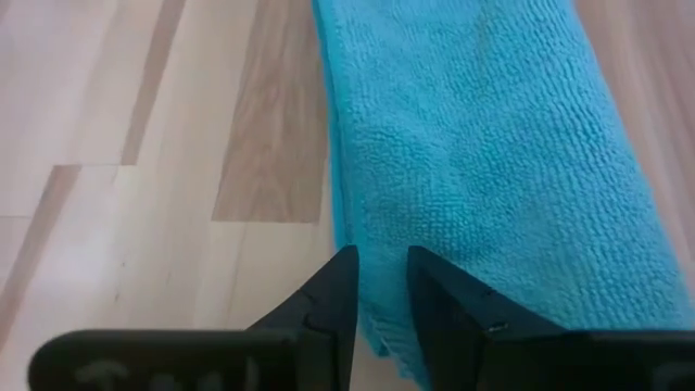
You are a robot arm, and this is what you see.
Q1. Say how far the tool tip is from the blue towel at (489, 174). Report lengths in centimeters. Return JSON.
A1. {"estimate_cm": 5.2}

